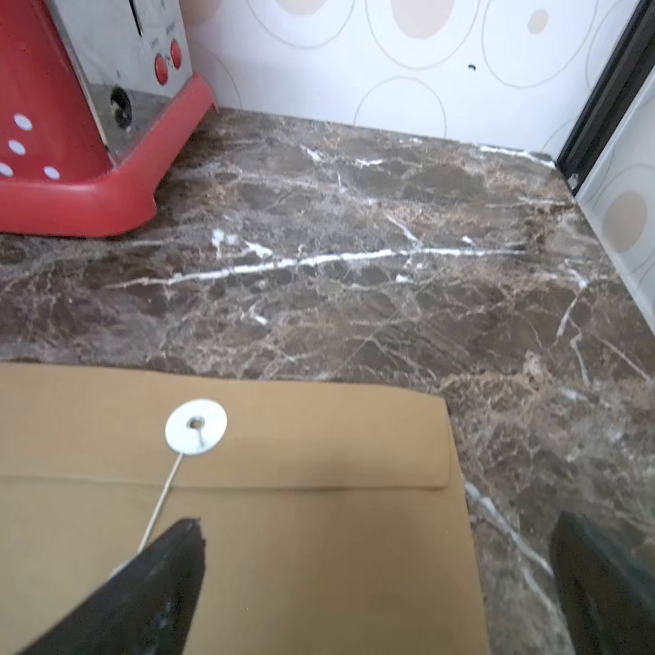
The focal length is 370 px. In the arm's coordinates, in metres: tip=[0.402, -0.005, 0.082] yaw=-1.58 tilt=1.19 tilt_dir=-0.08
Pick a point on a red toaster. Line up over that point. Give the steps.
Red toaster: pixel (30, 107)
Where the gripper would land: (354, 580)
Offset right in the image ≈ -0.165 m
Offset up in the image ≈ 0.150 m
Image right, in the arm's axes = (cos(yaw), sin(yaw)) = (cos(-1.58), sin(-1.58)) = (-0.009, -1.000)
Image up, in the arm's axes = (-sin(yaw), cos(yaw)) = (1.000, -0.009)
Move = offset right * image right + offset up * image up = -0.165 * (-0.009, -1.000) + 0.150 * (1.000, -0.009) = (0.151, 0.164) m
Target = tip + move = (0.402, -0.005) + (0.151, 0.164) = (0.553, 0.159) m
Distance to move = sqrt(0.151^2 + 0.164^2) = 0.223 m
Lined up to begin with (within 0.02 m)? 0.223 >= 0.02, so no
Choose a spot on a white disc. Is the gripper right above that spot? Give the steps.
White disc: pixel (202, 415)
Where the gripper would land: (354, 580)
Offset right in the image ≈ -0.075 m
Offset up in the image ≈ 0.057 m
Image right, in the arm's axes = (cos(yaw), sin(yaw)) = (cos(-1.58), sin(-1.58)) = (-0.009, -1.000)
Image up, in the arm's axes = (-sin(yaw), cos(yaw)) = (1.000, -0.009)
Move = offset right * image right + offset up * image up = -0.075 * (-0.009, -1.000) + 0.057 * (1.000, -0.009) = (0.058, 0.074) m
Target = tip + move = (0.402, -0.005) + (0.058, 0.074) = (0.460, 0.069) m
Distance to move = sqrt(0.058^2 + 0.074^2) = 0.094 m
Lined up (within 0.02 m)? 0.094 >= 0.02, so no
